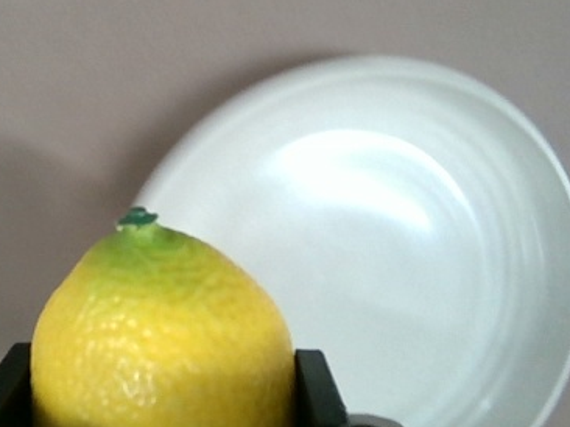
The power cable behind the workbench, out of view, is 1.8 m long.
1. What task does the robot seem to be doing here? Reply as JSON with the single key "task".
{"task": "moving a lemon to or from a white dish"}
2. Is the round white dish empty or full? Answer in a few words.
It looks empty
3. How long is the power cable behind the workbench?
The power cable is 1.8 m long.
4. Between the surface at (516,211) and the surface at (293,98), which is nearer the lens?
the surface at (293,98)
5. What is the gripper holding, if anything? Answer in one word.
Lemon
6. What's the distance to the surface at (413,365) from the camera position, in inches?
10.0 inches
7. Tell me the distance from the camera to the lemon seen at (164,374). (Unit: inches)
4.5 inches
